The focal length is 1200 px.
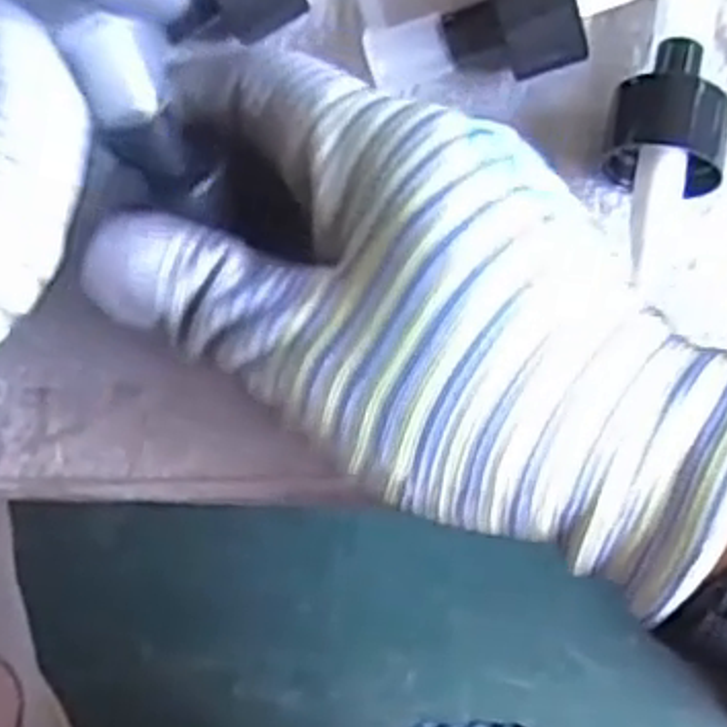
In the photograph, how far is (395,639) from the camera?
0.721 meters

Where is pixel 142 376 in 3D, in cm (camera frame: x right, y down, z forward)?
(-5.7, 0.4, 32.4)

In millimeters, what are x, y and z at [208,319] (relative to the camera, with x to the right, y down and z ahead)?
(-32, -9, 257)

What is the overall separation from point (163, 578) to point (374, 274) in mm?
511

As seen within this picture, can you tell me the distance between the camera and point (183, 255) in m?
0.262

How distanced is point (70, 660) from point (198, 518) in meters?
0.113

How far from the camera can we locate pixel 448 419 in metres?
0.234

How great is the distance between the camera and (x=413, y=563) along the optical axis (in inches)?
28.21

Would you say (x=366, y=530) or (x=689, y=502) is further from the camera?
(x=366, y=530)

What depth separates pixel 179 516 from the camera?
0.718 meters

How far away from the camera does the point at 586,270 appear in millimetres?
246

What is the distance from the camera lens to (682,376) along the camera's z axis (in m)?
0.236

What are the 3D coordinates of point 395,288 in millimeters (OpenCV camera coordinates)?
(7, -14, 241)

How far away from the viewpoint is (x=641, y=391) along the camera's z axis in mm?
232

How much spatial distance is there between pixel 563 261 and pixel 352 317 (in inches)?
1.72

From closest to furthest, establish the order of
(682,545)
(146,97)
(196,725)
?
1. (682,545)
2. (146,97)
3. (196,725)

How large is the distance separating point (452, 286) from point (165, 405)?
0.115 meters

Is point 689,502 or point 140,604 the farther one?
point 140,604

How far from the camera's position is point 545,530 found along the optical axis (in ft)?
0.776

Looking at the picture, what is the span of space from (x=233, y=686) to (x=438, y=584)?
13.6cm

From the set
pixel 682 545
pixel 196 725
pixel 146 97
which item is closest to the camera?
pixel 682 545

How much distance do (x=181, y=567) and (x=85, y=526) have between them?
0.206 feet
